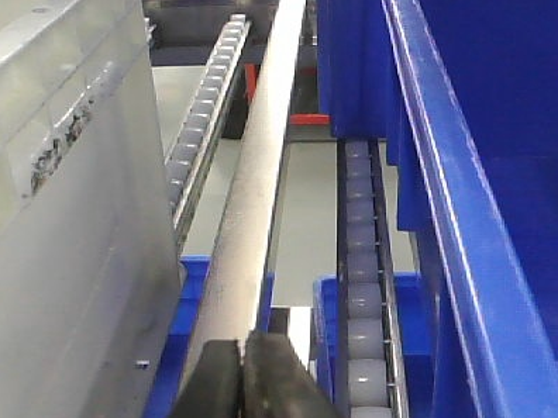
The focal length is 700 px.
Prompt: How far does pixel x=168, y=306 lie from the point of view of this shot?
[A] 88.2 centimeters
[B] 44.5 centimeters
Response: B

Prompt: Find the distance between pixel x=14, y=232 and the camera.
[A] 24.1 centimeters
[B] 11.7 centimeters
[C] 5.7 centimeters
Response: A

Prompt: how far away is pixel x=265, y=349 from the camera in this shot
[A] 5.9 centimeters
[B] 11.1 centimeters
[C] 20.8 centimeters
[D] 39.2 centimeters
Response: B

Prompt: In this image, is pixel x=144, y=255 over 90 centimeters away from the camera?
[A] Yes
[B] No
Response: B

